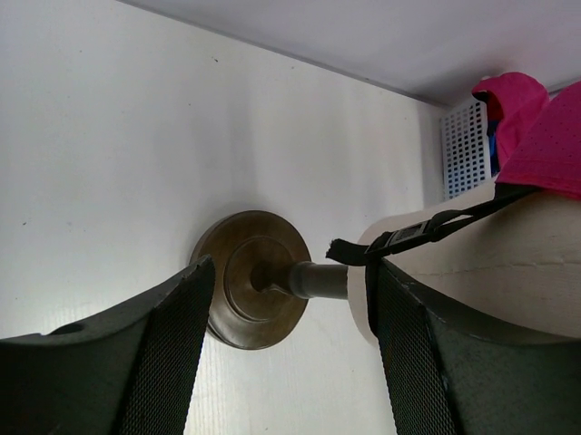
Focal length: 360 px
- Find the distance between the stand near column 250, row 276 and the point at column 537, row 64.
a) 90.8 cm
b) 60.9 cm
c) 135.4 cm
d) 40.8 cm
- b)
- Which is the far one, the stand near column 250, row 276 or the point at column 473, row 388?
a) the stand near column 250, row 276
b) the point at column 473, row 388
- a)
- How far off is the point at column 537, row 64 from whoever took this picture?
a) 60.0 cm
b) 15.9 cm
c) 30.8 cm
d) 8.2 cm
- a)
